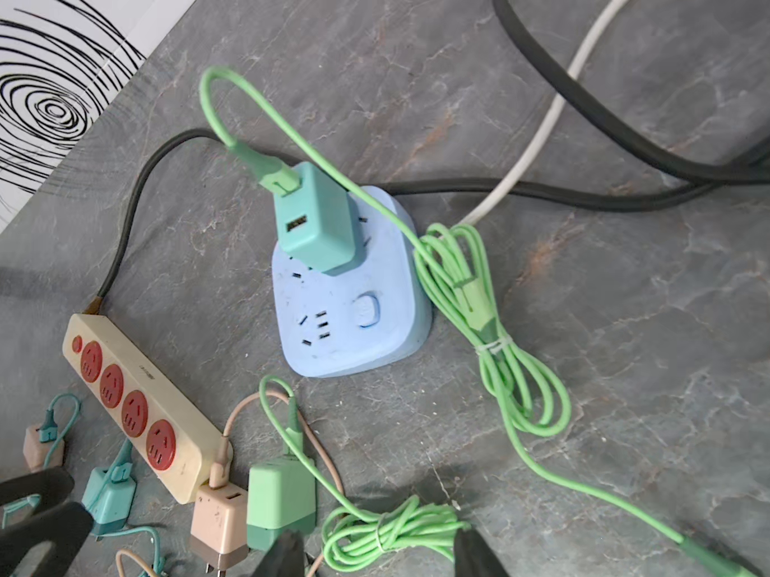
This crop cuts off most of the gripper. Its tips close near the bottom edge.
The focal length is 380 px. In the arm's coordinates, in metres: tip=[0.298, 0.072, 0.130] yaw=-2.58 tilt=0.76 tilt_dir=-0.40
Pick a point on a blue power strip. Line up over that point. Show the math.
Blue power strip: at (354, 320)
Going straight down, the gripper lands at: (491, 466)
Error right in the image ≈ -0.068 m
Error up in the image ≈ 0.075 m
Image right, in the arm's axes = (cos(yaw), sin(yaw)) = (cos(-2.58), sin(-2.58)) = (-0.846, -0.533)
Image up, in the arm's axes = (-sin(yaw), cos(yaw)) = (0.533, -0.846)
Move = error right * image right + error up * image up = -0.068 * (-0.846, -0.533) + 0.075 * (0.533, -0.846) = (0.098, -0.027) m
Goal = tip + move = (0.298, 0.072) + (0.098, -0.027) = (0.396, 0.045) m
Distance to move = sqrt(0.098^2 + (-0.027)^2) = 0.102 m
Lined up already (within 0.02 m)? 0.102 >= 0.02, so no
